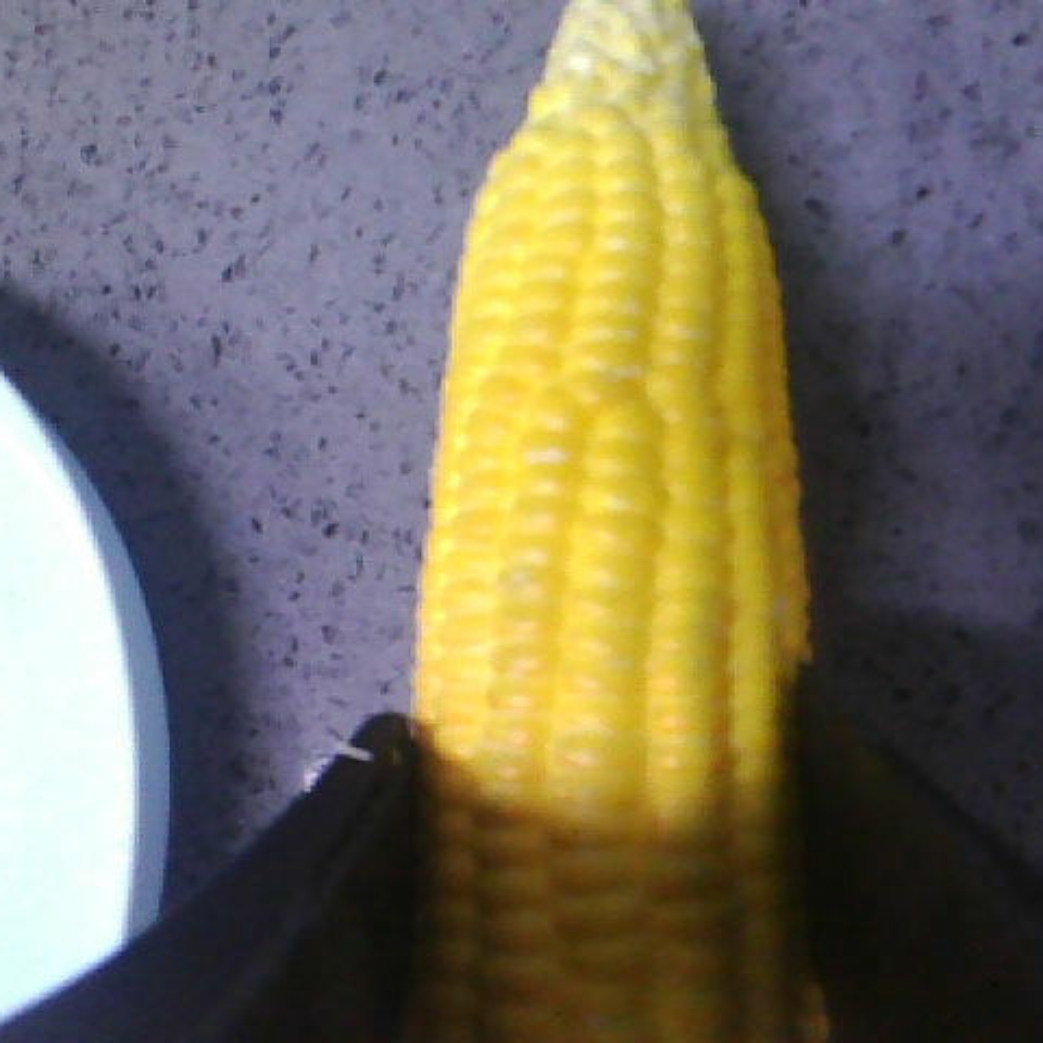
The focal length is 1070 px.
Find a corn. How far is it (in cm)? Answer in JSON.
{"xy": [611, 646], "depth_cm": 10.1}
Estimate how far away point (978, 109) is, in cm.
15.5
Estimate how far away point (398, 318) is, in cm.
17.1
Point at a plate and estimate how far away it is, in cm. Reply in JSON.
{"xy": [38, 750], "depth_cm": 16.5}
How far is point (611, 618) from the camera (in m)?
0.102
